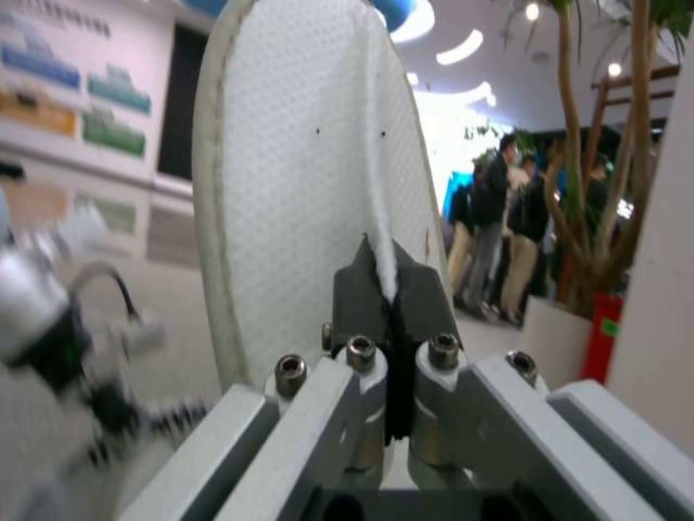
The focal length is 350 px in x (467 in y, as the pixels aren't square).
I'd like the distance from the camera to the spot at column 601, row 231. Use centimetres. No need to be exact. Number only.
150
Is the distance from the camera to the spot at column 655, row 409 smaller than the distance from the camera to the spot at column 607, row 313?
yes
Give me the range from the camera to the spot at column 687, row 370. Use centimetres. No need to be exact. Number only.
93
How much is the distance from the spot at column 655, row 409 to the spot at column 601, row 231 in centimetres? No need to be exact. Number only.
71
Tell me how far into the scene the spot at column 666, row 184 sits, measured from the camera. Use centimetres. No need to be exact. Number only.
103
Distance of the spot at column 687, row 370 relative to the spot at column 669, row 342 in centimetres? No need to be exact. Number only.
6
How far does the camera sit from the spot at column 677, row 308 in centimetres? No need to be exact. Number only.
96
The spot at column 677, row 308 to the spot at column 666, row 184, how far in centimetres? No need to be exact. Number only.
28
